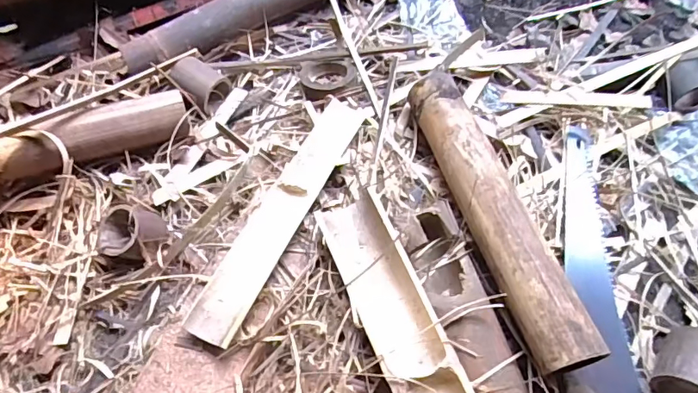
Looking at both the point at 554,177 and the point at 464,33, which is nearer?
the point at 554,177

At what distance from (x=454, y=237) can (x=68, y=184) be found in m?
0.555

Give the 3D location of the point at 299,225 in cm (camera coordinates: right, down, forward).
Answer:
(-6.5, 3.8, 64.9)

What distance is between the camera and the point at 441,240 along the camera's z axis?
2.108ft

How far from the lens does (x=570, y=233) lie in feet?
2.190

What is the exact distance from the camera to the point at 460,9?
921 millimetres

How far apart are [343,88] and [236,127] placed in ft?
0.608

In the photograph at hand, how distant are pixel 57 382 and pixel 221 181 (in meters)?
0.337

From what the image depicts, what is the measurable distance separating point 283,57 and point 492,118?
0.372 metres

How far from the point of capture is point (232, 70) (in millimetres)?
875

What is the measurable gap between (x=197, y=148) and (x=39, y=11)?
16.16 inches

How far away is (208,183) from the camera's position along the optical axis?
30.00 inches

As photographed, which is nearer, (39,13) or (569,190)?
(569,190)

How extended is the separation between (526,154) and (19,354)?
74.6 centimetres

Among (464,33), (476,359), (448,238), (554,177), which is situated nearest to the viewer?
(476,359)

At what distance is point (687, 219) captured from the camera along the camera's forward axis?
716 mm

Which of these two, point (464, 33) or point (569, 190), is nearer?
point (569, 190)

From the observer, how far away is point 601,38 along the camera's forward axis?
889 millimetres

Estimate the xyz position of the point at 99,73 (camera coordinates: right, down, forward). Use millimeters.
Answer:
(-444, -219, 885)

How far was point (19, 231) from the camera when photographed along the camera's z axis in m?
0.741

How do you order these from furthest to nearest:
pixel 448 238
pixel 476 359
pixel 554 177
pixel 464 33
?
pixel 464 33 > pixel 554 177 > pixel 448 238 > pixel 476 359

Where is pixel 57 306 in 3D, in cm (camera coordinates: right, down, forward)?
(-39.2, 14.8, 66.9)

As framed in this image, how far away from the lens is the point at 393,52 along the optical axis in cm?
84.3
